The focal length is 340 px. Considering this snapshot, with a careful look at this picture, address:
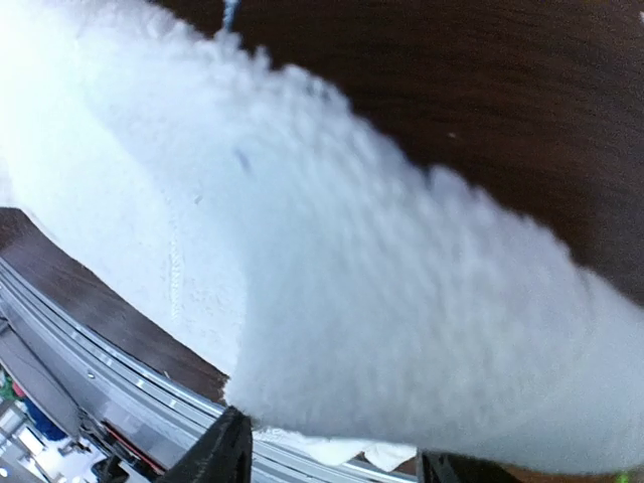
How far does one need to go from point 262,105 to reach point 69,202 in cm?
11.2

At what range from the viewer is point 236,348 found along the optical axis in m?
0.112

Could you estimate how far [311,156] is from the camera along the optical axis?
0.065 m

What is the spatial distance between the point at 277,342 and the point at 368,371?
0.027 m

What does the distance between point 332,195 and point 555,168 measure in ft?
0.139

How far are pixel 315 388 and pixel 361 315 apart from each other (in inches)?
1.14

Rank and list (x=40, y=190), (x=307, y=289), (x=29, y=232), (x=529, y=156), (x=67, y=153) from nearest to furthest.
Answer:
(x=529, y=156), (x=307, y=289), (x=67, y=153), (x=40, y=190), (x=29, y=232)

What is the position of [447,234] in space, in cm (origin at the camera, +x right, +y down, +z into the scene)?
(2.3, -0.1, 6.2)

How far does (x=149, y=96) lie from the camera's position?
7.4 cm

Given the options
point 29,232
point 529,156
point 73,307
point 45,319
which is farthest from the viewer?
point 45,319

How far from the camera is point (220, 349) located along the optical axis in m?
0.119

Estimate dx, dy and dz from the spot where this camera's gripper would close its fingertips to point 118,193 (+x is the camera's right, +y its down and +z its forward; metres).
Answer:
(-0.072, -0.070, 0.007)

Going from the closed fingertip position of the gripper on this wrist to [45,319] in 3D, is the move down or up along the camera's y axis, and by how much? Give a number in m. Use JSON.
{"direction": "down", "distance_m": 0.029}

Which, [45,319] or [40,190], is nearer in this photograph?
[40,190]

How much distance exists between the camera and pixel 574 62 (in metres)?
0.039

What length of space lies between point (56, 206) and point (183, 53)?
0.116 metres

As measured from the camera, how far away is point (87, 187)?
10.6 cm

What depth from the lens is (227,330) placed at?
0.359 ft

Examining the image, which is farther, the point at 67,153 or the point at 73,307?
the point at 73,307

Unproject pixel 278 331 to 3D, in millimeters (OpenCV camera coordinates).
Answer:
(-13, 25, 90)

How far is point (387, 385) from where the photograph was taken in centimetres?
7.9

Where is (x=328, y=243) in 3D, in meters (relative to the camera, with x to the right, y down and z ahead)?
(0.000, 0.001, 0.073)

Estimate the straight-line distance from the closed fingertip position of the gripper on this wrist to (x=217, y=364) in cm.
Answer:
5.7

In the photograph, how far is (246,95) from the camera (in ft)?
0.211

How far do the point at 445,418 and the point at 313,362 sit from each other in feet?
0.125

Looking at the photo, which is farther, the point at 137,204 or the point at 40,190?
the point at 40,190

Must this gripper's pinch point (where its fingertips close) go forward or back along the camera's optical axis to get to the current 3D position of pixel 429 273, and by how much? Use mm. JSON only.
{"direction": "back", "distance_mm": 26}
